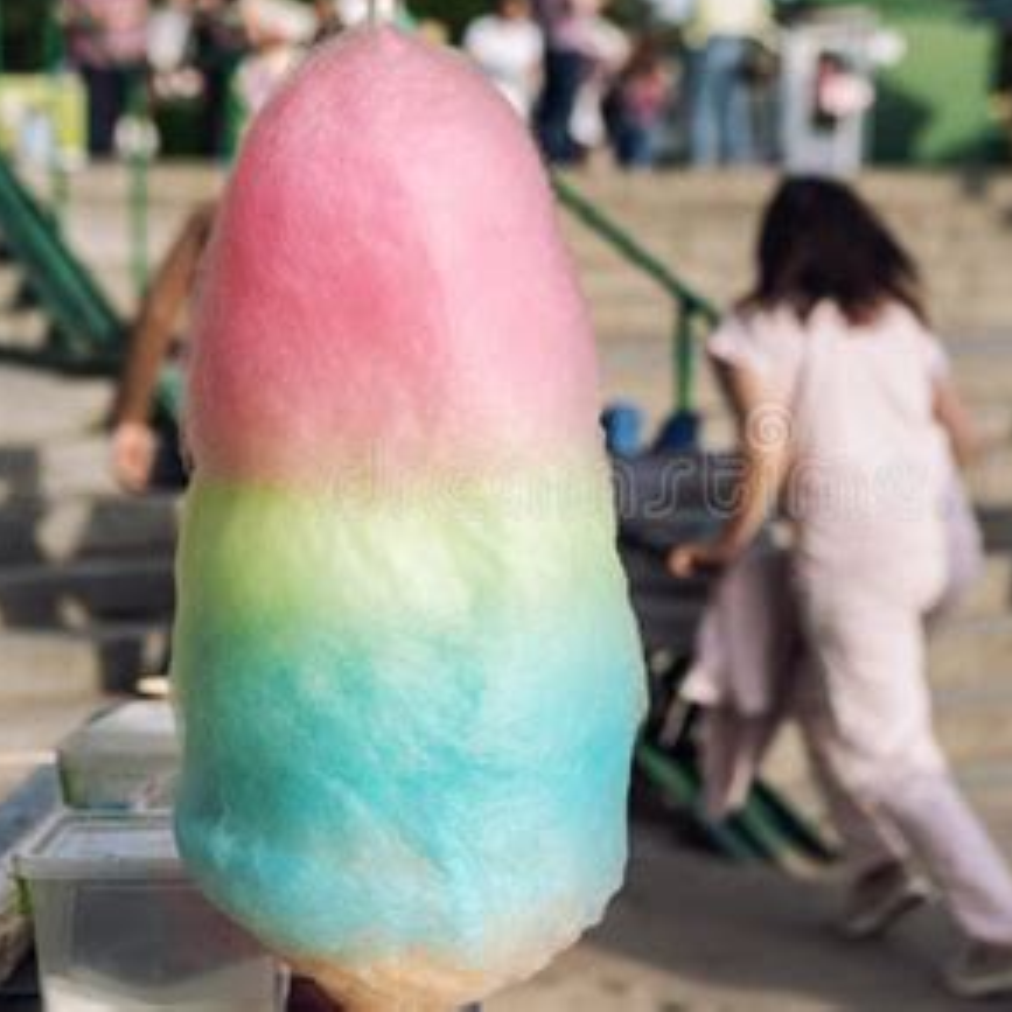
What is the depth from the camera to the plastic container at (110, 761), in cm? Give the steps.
Edge pixels: (56, 754), (180, 754)
Real size parallel to the image plane ≈ 17.9 cm
Size in pixels = 180 − 56 = 124 px
Focal length ≈ 2100 px
Distance from the camera = focal length × real size / size in pixels = 2100 × 17.9 / 124 = 303.1 cm
